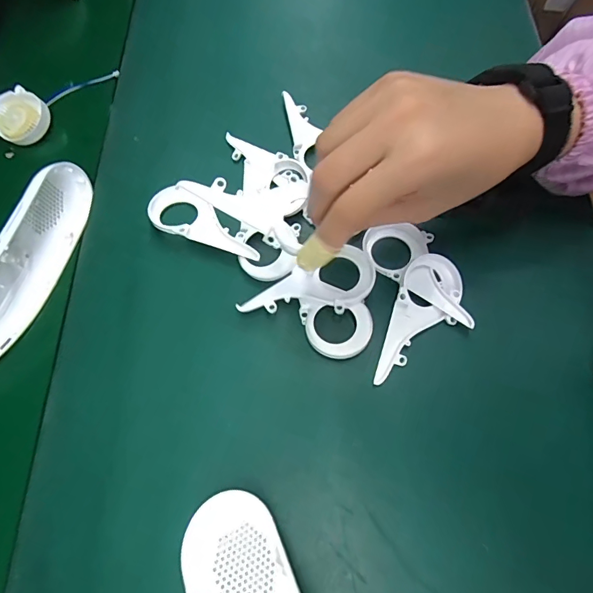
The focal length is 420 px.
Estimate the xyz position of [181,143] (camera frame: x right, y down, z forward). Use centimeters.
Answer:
(-9.6, -13.0, 34.4)

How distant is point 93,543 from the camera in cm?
25.5

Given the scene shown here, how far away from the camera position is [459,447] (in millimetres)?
281

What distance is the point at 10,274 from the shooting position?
301 mm

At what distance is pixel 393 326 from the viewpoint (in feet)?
0.94

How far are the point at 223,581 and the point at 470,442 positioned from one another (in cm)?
16.6

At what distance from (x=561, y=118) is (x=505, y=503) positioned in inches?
9.00

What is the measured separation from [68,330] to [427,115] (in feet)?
0.87

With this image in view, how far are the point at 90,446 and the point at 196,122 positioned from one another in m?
0.26

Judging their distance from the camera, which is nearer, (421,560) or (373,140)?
(373,140)

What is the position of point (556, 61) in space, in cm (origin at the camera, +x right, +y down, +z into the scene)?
(15.9, -14.5, 24.4)

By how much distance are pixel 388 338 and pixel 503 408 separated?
8.8 cm

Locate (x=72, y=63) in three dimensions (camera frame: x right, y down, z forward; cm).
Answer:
(-25.0, -26.2, 44.7)

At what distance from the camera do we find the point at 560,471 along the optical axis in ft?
0.92

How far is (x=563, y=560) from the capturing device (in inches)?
10.46

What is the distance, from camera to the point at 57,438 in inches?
10.69

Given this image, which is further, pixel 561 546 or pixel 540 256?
pixel 540 256

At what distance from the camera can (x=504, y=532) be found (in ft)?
0.88

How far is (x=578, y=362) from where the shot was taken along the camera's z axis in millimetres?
287

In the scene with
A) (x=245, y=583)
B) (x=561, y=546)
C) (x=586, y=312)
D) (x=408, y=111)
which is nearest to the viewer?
(x=408, y=111)

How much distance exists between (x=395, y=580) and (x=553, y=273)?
0.22 m

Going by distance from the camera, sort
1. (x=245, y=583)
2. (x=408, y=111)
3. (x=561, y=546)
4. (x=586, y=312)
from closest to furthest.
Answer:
(x=408, y=111), (x=245, y=583), (x=561, y=546), (x=586, y=312)

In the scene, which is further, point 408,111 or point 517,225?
point 517,225
